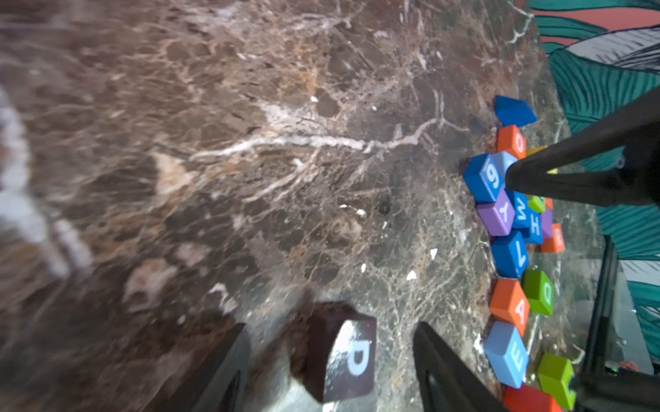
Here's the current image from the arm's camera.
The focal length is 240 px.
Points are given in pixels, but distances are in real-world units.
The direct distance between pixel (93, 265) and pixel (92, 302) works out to 1 cm.
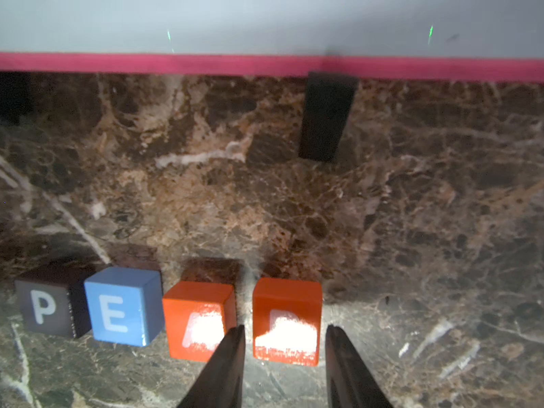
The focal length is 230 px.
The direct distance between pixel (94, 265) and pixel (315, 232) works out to 12 cm.
